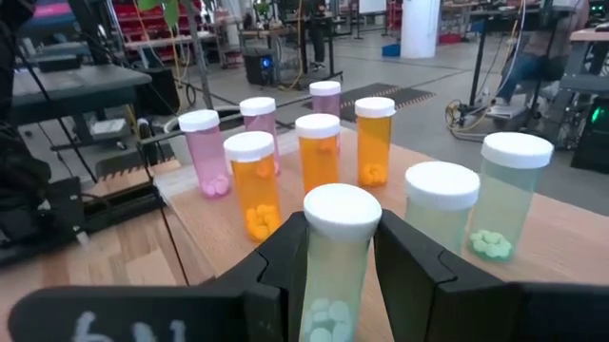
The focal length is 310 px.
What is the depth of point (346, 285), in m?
0.103
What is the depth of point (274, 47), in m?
4.761
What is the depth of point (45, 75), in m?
0.898
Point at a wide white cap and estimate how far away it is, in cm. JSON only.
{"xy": [343, 212], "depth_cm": 9.7}
